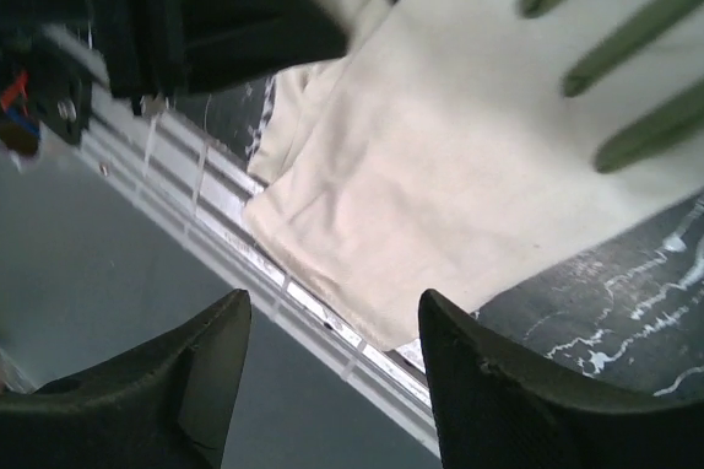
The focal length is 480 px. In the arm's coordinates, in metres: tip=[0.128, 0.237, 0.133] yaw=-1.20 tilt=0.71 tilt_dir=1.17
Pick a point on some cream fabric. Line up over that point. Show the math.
Cream fabric: pixel (442, 174)
Spot straight below the gripper: (452, 206)
Offset right in the image ≈ -0.006 m
Offset up in the image ≈ 0.014 m
Image right, in the arm's axes = (cos(yaw), sin(yaw)) = (cos(-1.20), sin(-1.20)) = (0.362, -0.932)
Image up, in the arm's axes = (-sin(yaw), cos(yaw)) = (0.932, 0.362)
Move = offset right × image right + offset up × image up = -0.006 × (0.362, -0.932) + 0.014 × (0.932, 0.362) = (0.011, 0.011) m
New position = tip + move = (0.128, 0.237) + (0.011, 0.011) = (0.139, 0.248) m
Distance to move = √(0.011² + 0.011²) = 0.016 m
Already lined up (within 0.02 m)? 0.016 < 0.02, so yes
